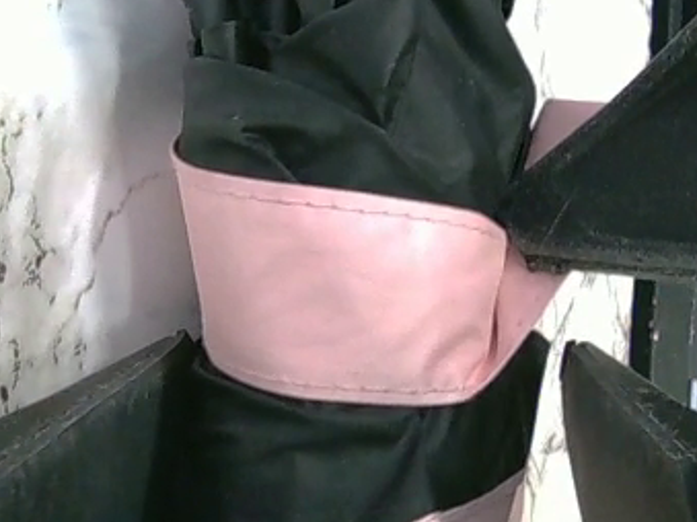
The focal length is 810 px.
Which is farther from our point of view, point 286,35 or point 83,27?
point 83,27

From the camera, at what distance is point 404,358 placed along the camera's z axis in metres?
0.122

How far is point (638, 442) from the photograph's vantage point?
0.311ft

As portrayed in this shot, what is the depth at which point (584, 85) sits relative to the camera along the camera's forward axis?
28.1cm

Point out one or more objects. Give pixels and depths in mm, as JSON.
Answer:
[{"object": "pink strap", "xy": [340, 303], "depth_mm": 119}]

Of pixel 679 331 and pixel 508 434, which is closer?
pixel 508 434

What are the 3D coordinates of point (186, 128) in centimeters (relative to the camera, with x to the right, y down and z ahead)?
(-2.4, -2.0, 12.0)

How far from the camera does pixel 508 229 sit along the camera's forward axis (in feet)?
0.458

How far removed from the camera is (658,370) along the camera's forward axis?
32.4 centimetres

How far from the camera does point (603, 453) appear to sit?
0.111 meters

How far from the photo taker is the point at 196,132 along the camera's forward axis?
0.119 m

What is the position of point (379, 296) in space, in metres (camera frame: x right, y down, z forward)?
(0.005, 0.005, 0.119)

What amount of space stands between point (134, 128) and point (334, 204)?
0.053m

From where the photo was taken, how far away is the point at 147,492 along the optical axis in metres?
0.133

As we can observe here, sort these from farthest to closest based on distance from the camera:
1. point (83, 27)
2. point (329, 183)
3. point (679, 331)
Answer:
1. point (679, 331)
2. point (83, 27)
3. point (329, 183)

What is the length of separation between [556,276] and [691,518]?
70 millimetres

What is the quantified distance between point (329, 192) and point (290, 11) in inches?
1.20

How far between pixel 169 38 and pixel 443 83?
0.195 ft
